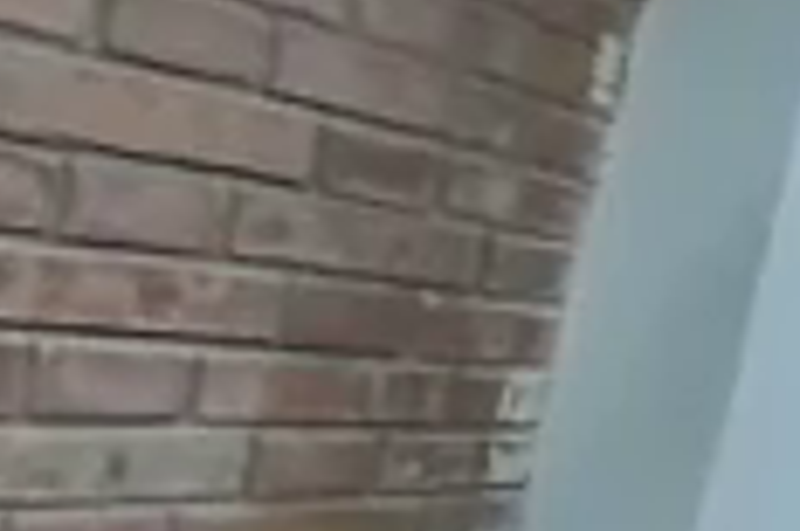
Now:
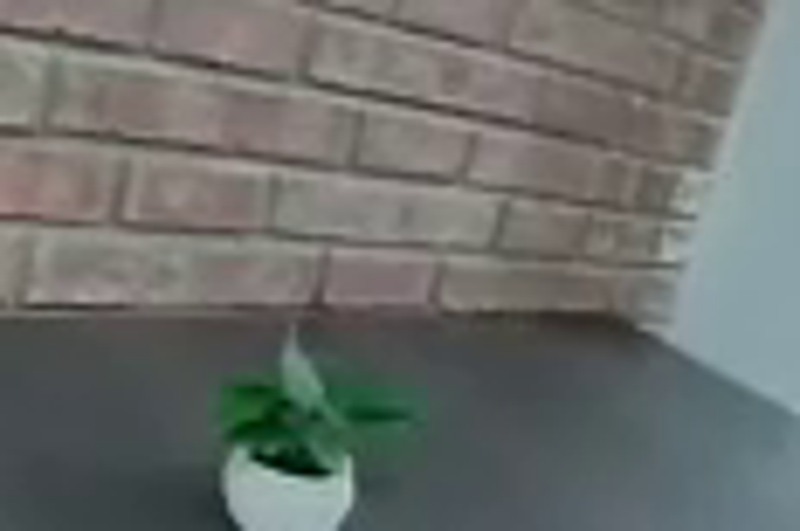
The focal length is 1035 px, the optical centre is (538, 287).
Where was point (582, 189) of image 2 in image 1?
[365, 410]
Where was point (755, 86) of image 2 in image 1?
[587, 266]
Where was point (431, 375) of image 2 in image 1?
out of view
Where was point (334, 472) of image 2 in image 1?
out of view
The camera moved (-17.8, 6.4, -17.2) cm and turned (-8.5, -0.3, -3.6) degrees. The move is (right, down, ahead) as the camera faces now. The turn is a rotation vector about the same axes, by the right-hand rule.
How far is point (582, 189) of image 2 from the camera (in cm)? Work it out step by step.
In image 1: (365, 410)
Lens distortion: small
With the camera's turn undone = (365, 410) rotated by (8.5, 0.3, 3.6) degrees = (369, 245)
Disparity in x = 369 - 582 = -213 px
Pixels from centre = 369 - 538 = -169 px
Depth = (focal length * move right - pixels from centre * move ahead) / disparity = (1035 * (-17.8) - (-169) * (-17.2)) / (-213) = (-18423 - 2906.8) / (-213) = -21329.8 / (-213) = 100.1 cm
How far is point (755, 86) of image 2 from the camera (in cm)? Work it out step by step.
In image 1: (587, 266)
Lens distortion: small
With the camera's turn undone = (587, 266) rotated by (8.5, 0.3, 3.6) degrees = (599, 114)
Disparity in x = 599 - 755 = -156 px
Pixels from centre = 599 - 538 = 61 px
Depth = (focal length * move right - pixels from centre * move ahead) / disparity = (1035 * (-17.8) - 61 * (-17.2)) / (-156) = (-18423 - (-1049.2)) / (-156) = -17373.8 / (-156) = 111.4 cm
